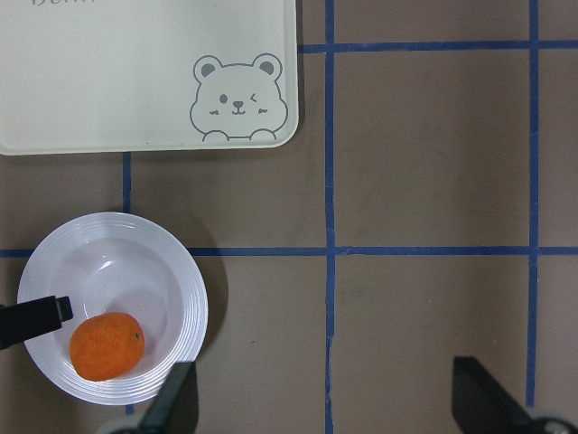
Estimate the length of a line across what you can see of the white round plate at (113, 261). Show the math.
Physical size: about 22.0 cm
Edge pixels: (42, 369), (180, 244)
Size in the image = sqrt((180 - 42)^2 + (369 - 244)^2) = 186 px
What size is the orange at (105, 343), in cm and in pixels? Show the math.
Physical size: about 6.8 cm
Edge pixels: (97, 315), (116, 376)
Size in the image = sqrt((116 - 97)^2 + (376 - 315)^2) = 64 px
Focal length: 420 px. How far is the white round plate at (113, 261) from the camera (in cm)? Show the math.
Distance = focal length * physical size / size in the image = 420 * 22.0 / 186 = 49.7 cm
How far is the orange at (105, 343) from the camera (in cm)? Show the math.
Distance = focal length * physical size / size in the image = 420 * 6.8 / 64 = 44.6 cm
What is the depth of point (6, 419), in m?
0.520
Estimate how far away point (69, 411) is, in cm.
51.7
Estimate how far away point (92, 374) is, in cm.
44.4
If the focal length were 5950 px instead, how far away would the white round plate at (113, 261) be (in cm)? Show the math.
Distance = focal length * physical size / size in the image = 5950 * 22.0 / 186 = 703.8 cm
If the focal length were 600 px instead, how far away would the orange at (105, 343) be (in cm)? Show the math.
Distance = focal length * physical size / size in the image = 600 * 6.8 / 64 = 63.8 cm
